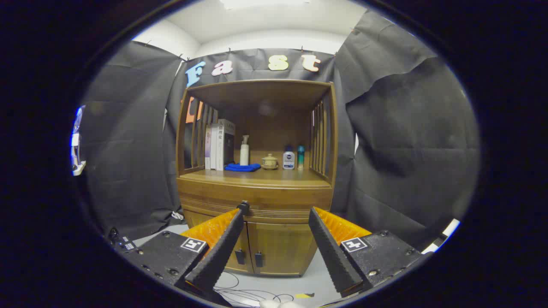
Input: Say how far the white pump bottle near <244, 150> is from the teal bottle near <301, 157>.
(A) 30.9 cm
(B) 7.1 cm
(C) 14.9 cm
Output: (A)
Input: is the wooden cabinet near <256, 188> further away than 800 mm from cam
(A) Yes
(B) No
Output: (B)
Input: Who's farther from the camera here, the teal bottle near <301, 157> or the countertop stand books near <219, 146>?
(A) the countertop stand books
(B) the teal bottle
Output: (B)
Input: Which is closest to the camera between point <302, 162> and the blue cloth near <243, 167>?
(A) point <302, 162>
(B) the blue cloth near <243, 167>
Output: (B)
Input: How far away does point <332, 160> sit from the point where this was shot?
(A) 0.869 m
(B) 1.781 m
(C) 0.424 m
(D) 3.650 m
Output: (C)
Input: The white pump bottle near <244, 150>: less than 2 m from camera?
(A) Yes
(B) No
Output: (A)
